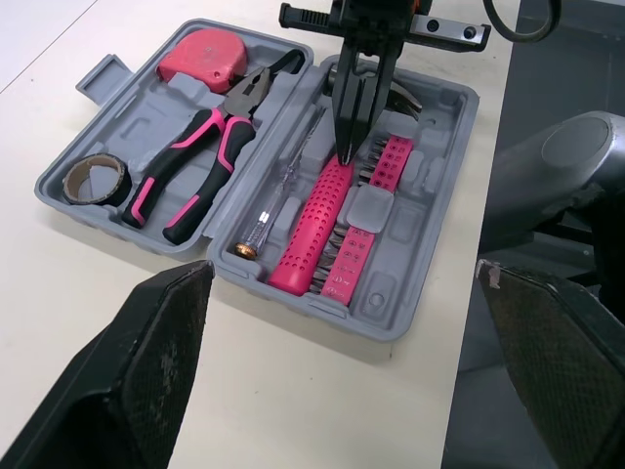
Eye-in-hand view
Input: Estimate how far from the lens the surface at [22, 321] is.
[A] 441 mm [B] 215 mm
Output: B
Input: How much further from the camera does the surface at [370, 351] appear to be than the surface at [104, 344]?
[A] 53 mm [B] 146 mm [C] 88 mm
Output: B
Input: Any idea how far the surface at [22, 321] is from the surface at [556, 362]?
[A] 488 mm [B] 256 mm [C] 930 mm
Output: B
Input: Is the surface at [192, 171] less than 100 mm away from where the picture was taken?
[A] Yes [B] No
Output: B
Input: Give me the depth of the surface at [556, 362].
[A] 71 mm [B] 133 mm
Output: A
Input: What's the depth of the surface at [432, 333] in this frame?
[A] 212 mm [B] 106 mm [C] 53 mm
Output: A
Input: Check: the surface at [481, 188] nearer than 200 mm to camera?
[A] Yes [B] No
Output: B
